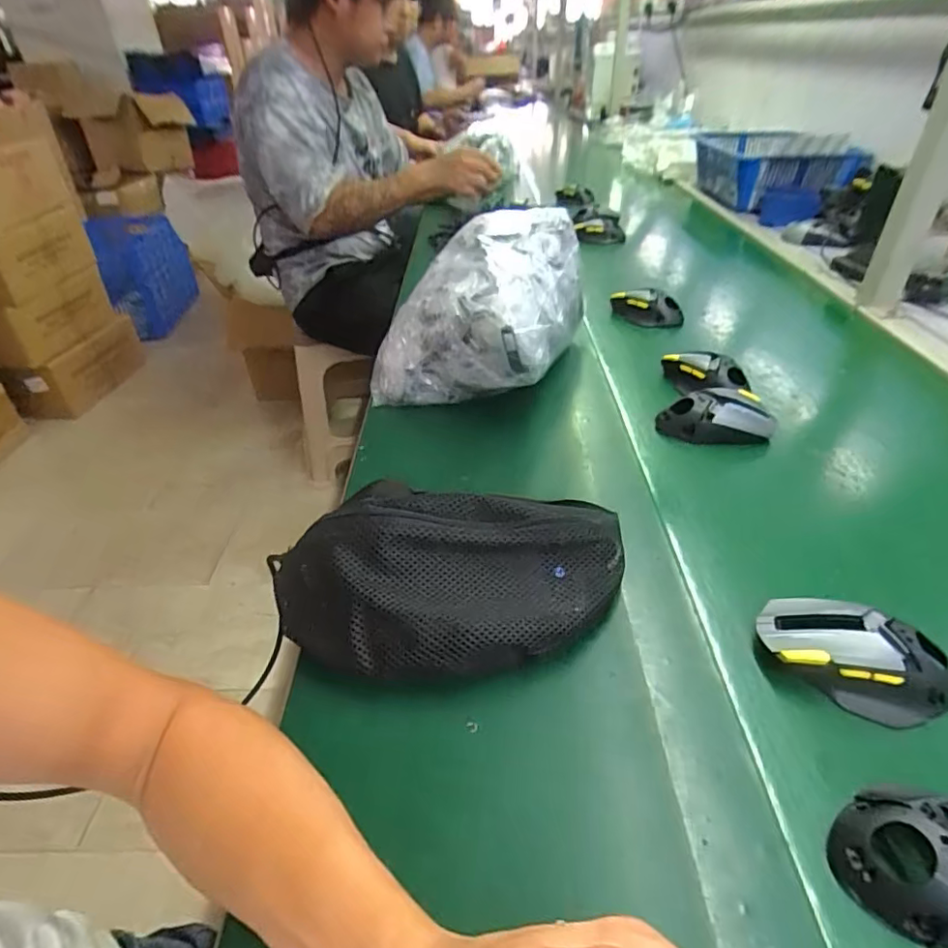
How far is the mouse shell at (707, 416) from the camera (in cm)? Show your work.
Opposite edges: (654, 420), (775, 419)
True span ~ 12.9 cm
Span in the image = sqrt((775 - 654)**2 + (420 - 419)**2) = 121 px
Focal length ~ 560 px
Distance from the camera = focal length * true span / span in the image = 560 * 12.9 / 121 = 59.7 cm
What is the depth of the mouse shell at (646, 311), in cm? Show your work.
Opposite edges: (611, 308), (682, 310)
True span ~ 10.8 cm
Span in the image = sqrt((682 - 611)**2 + (310 - 308)**2) = 71 px
Distance from the camera = focal length * true span / span in the image = 560 * 10.8 / 71 = 85.2 cm
